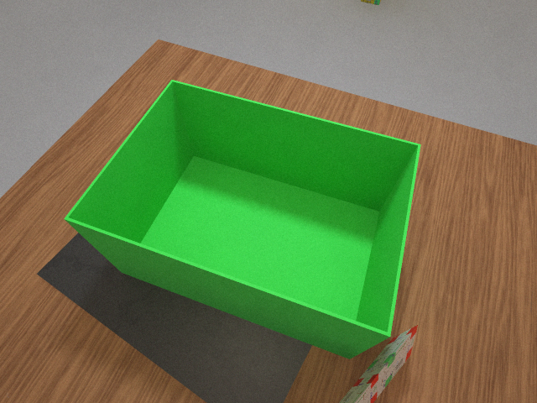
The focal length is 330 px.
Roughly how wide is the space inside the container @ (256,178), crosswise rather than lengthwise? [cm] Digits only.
17
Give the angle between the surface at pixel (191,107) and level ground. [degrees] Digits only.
90
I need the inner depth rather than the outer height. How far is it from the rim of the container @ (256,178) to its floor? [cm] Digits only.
12
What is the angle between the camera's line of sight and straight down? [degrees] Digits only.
31
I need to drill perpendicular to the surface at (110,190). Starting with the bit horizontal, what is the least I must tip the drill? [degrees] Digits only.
0
